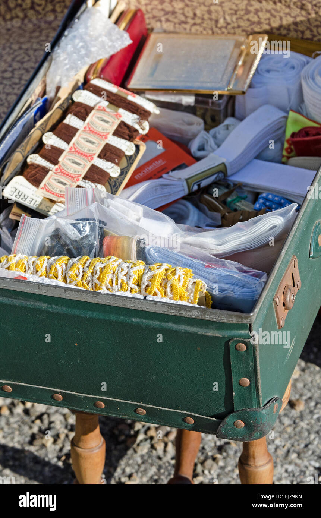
**Question:** Is the rolled white fabric @ column 224, row 157 located more distant from the camera compared to the suitcase metal latch @ column 286, row 291?
[A] No
[B] Yes
**Answer:** [B] Yes

**Question:** Is the spot at column 260, row 243 located more distant from the camera compared to the spot at column 157, row 78?
[A] Yes
[B] No
**Answer:** [B] No

**Question:** Is the red book cover @ column 126, row 53 located more distant from the camera compared to the spot at column 0, row 177?
[A] No
[B] Yes
**Answer:** [B] Yes

**Question:** Is the folded white ribbon @ column 275, row 179 located more distant from the camera compared to the spot at column 267, row 407?
[A] No
[B] Yes
**Answer:** [B] Yes

